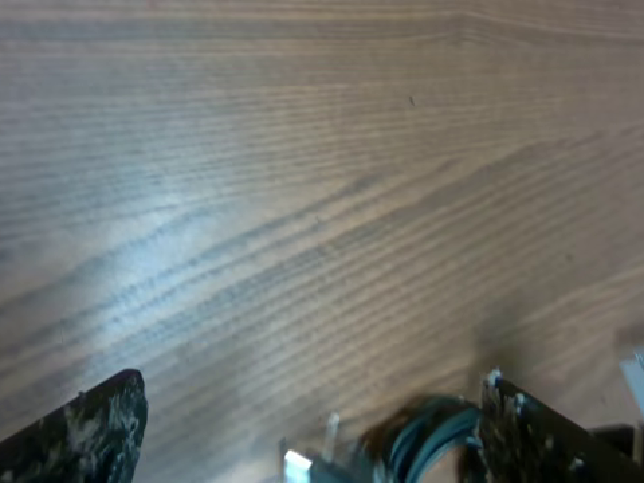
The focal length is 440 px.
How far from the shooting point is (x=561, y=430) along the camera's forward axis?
6.9 centimetres

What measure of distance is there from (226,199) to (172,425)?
10.5 centimetres

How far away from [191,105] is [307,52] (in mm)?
78

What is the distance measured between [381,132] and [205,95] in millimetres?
107

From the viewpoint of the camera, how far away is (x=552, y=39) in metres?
0.37

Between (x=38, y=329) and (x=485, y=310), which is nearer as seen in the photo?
(x=38, y=329)

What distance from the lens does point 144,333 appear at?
0.19 metres

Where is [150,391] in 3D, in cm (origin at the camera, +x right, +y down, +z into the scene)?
(-7.4, 6.4, 18.6)

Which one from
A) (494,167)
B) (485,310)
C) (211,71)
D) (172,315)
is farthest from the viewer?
(494,167)

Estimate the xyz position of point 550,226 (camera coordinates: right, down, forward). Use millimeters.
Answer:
(177, -12, 336)

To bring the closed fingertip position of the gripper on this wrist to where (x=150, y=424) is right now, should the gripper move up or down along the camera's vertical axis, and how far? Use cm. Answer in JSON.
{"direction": "down", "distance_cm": 4.4}

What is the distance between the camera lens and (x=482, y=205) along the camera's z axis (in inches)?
11.85

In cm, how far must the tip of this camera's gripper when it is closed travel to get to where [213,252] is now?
12.6

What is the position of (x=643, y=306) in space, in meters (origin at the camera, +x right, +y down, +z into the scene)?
(0.288, 0.058, 0.388)

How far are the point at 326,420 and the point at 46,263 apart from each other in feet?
0.49

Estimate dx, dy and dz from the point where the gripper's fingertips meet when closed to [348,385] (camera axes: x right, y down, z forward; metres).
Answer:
(0.015, 0.043, 0.138)

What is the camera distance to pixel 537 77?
35.2 centimetres

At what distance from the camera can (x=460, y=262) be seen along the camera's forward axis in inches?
11.19

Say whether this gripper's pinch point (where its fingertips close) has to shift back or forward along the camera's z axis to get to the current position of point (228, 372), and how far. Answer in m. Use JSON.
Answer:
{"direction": "forward", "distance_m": 0.108}

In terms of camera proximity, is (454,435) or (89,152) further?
(454,435)

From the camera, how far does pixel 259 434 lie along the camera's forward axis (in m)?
0.21

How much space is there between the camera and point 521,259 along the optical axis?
1.032ft

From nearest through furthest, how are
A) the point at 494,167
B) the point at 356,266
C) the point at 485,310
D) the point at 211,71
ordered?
1. the point at 211,71
2. the point at 356,266
3. the point at 485,310
4. the point at 494,167

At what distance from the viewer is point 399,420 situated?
0.807 feet

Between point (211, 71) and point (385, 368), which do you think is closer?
point (211, 71)

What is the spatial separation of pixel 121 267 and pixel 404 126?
185 millimetres

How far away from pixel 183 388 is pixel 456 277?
17.8cm
